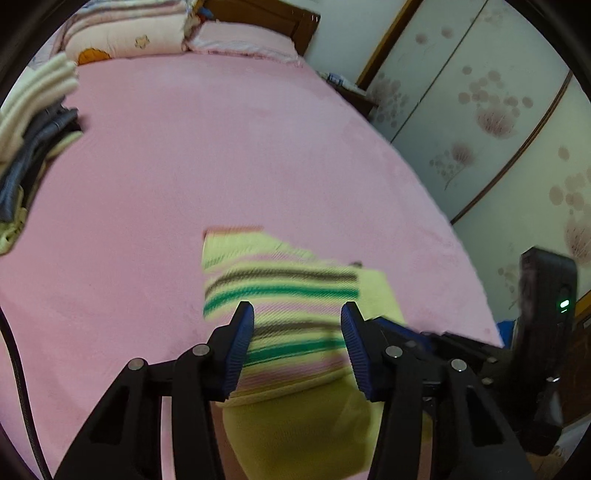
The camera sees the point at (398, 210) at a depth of 14.6 in.
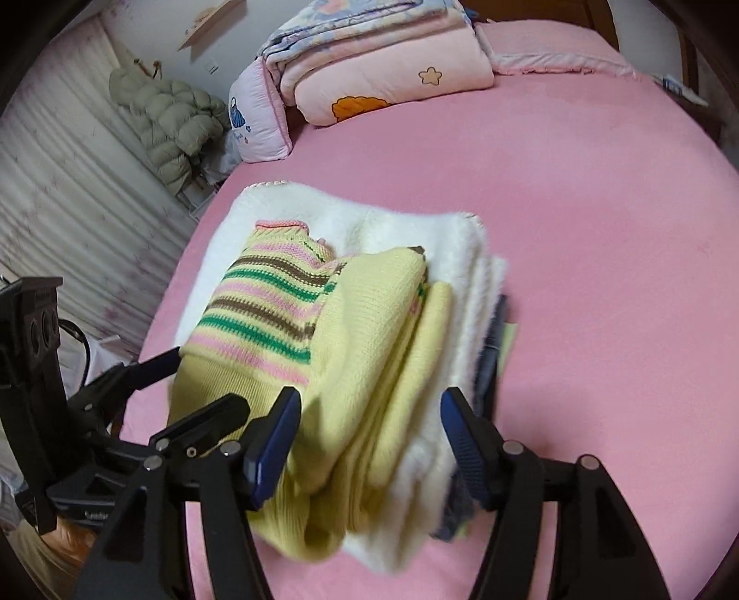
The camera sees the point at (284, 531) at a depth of 3.7 in.
